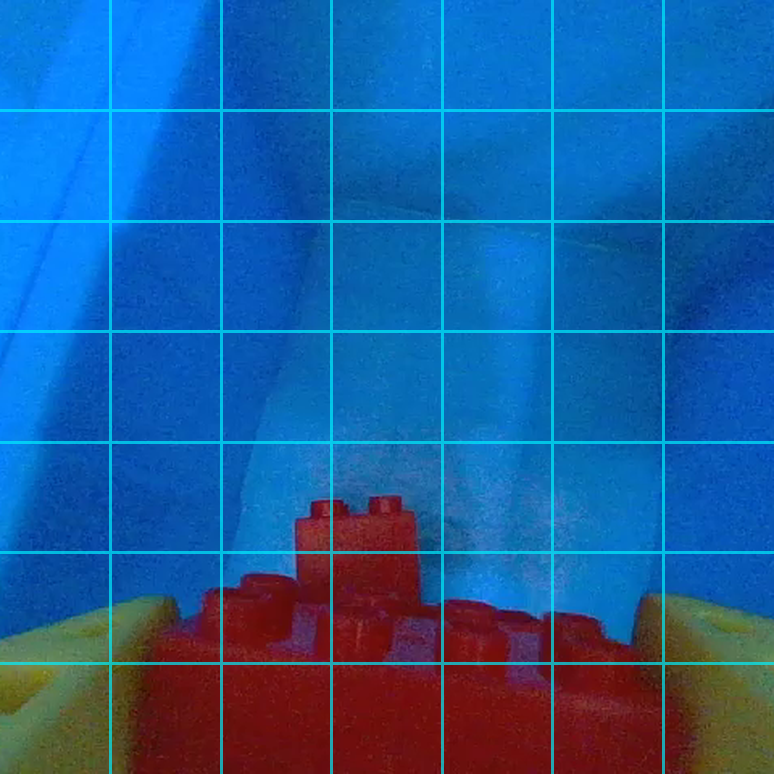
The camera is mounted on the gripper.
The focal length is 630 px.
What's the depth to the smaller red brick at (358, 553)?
About 0.157 m.

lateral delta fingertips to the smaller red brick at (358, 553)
Left by 0.011 m.

